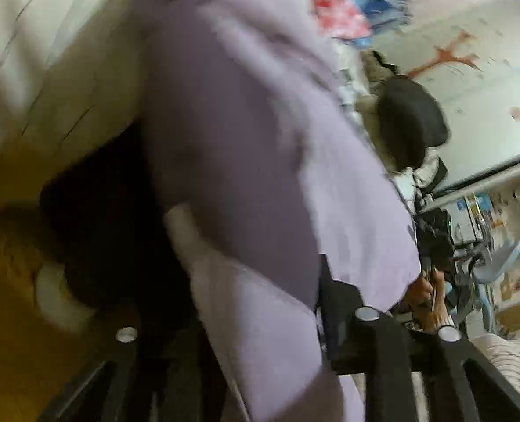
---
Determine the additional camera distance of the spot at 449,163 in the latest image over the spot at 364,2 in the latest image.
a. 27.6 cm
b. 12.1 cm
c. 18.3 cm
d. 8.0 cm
a
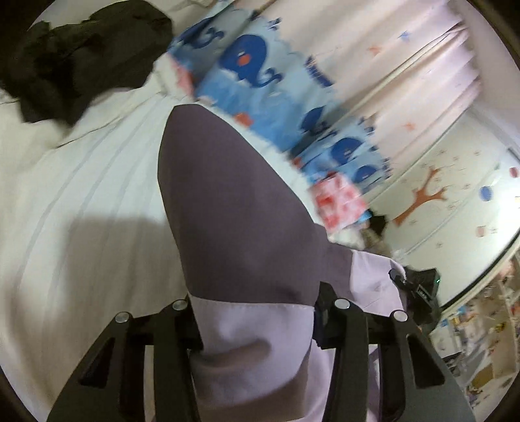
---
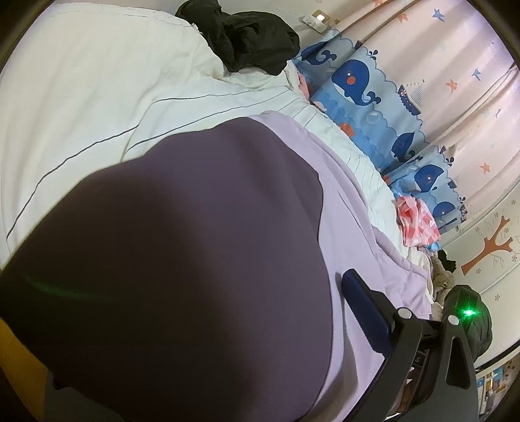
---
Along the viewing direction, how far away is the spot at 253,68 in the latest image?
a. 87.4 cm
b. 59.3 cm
b
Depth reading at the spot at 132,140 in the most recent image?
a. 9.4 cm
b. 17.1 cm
b
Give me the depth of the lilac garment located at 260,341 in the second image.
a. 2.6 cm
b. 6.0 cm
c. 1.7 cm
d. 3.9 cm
b
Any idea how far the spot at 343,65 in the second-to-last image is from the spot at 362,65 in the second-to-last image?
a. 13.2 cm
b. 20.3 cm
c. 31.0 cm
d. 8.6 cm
a
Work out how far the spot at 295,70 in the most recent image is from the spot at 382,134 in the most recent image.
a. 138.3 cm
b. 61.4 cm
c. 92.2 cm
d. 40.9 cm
b
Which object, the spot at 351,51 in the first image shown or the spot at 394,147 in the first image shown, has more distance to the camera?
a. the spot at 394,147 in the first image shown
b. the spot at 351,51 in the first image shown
b
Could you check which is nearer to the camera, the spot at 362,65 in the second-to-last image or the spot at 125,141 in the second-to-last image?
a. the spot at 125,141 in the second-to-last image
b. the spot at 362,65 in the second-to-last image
a
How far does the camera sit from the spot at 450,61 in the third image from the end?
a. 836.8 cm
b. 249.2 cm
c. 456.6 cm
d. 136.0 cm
d
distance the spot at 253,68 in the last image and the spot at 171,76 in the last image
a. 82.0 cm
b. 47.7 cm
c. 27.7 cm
b
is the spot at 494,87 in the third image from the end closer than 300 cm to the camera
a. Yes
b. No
a
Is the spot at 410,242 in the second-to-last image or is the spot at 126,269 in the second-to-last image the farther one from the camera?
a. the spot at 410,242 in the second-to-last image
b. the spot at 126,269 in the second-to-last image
a
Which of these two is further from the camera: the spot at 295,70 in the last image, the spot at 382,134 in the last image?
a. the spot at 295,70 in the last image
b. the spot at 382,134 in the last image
b
